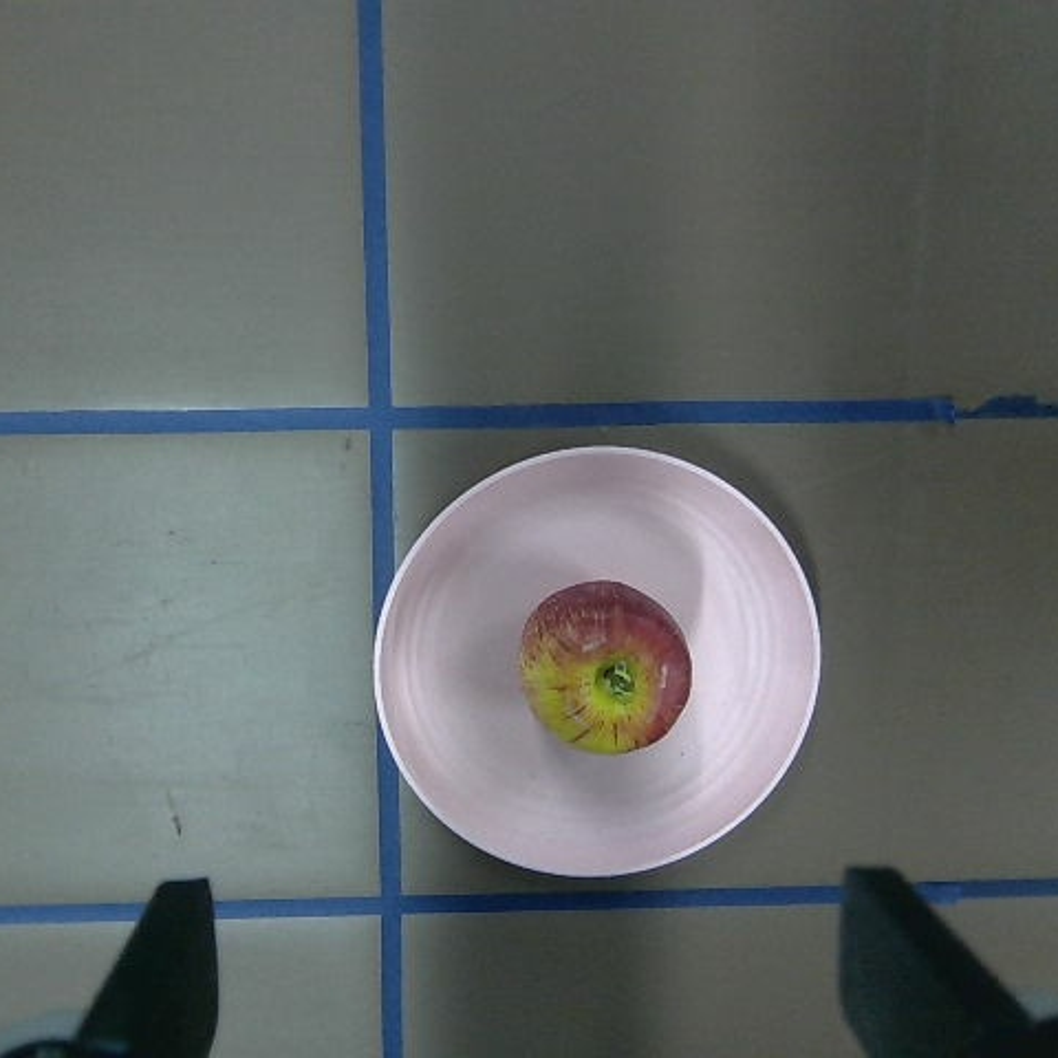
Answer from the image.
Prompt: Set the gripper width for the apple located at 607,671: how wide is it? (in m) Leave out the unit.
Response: 0.068

